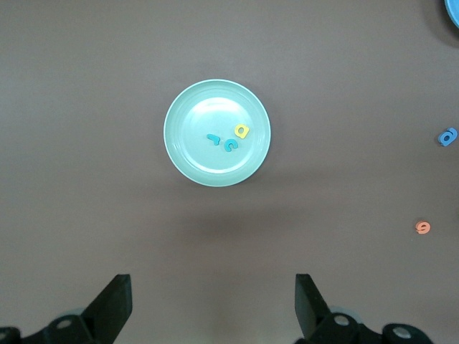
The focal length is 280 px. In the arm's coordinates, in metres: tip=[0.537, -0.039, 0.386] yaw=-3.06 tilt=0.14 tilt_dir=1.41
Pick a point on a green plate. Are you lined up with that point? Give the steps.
Green plate: pixel (206, 146)
Where the gripper would land: (232, 162)
Offset right in the image ≈ -0.052 m
Offset up in the image ≈ 0.031 m
Image right, in the arm's axes = (cos(yaw), sin(yaw)) = (cos(-3.06), sin(-3.06)) = (-0.997, -0.082)
Image up, in the arm's axes = (-sin(yaw), cos(yaw)) = (0.082, -0.997)
Move = offset right * image right + offset up * image up = -0.052 * (-0.997, -0.082) + 0.031 * (0.082, -0.997) = (0.054, -0.027) m
Goal = tip + move = (0.537, -0.039) + (0.054, -0.027) = (0.591, -0.066) m
Distance to move = sqrt(0.054^2 + (-0.027)^2) = 0.060 m
Lined up (within 0.02 m)? 0.060 >= 0.02, so no
